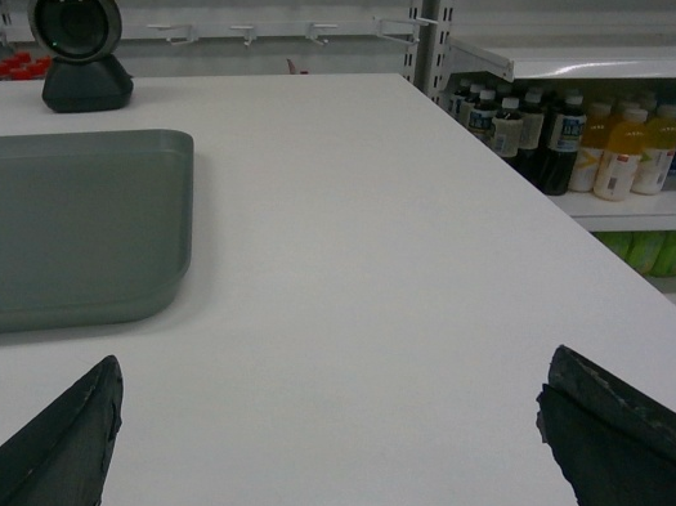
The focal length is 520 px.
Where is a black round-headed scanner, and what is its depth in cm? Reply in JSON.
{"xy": [75, 19], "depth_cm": 55.3}
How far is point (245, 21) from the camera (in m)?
1.20
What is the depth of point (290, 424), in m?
0.20
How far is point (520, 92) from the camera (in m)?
1.12
